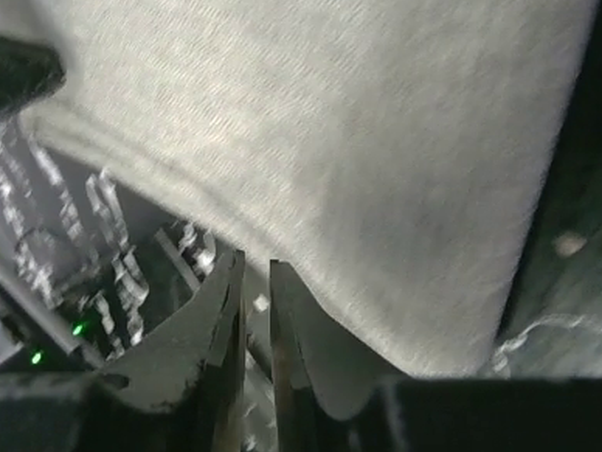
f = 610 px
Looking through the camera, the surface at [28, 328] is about 519 mm away.
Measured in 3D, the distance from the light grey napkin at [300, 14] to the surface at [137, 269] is 195 mm.
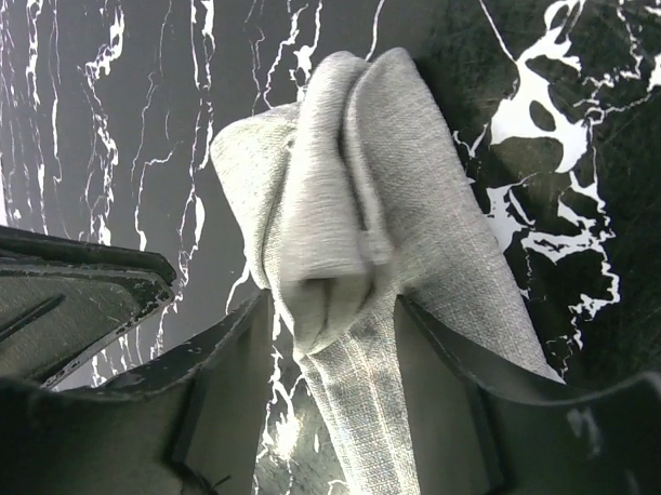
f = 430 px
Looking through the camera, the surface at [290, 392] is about 214 mm away.
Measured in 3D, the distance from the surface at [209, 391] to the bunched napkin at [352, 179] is 71 mm.
